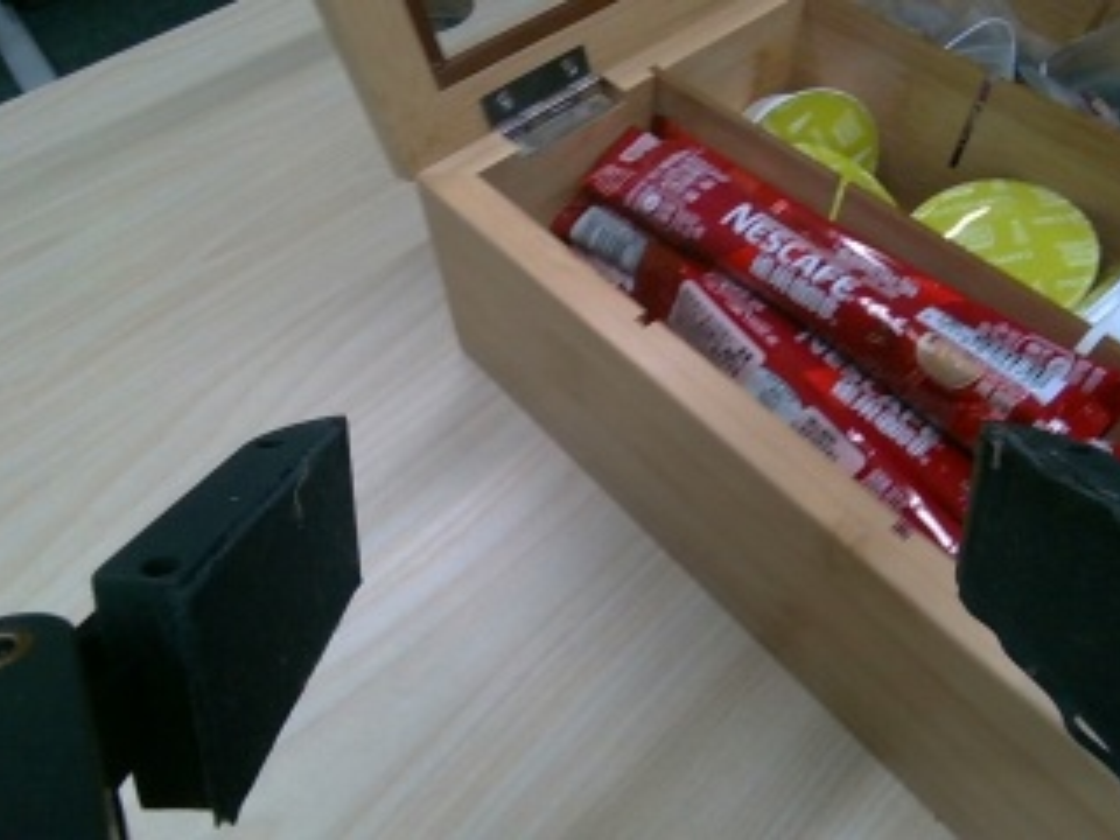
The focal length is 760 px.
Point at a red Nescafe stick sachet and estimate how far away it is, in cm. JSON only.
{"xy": [974, 372], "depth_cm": 14.7}
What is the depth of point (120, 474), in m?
0.242
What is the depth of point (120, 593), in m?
0.062
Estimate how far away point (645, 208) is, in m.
0.196
